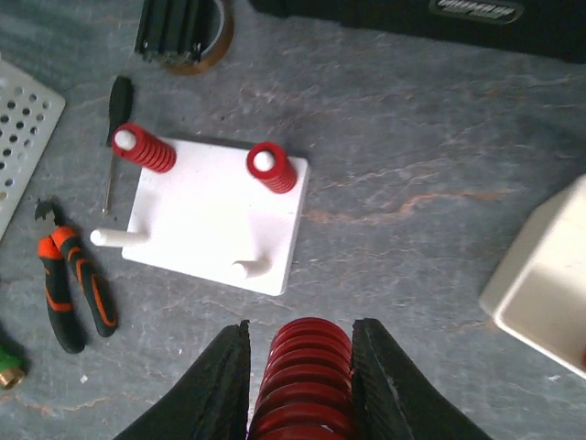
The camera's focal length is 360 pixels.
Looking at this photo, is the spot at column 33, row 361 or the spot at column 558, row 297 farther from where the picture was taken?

spot at column 33, row 361

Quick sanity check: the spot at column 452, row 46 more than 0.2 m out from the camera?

yes

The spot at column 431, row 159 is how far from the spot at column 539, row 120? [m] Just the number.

0.090

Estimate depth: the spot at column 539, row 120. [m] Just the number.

0.292

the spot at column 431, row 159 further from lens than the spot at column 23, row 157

no

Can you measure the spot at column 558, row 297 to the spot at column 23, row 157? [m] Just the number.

0.505

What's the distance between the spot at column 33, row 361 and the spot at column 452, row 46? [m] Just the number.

0.504

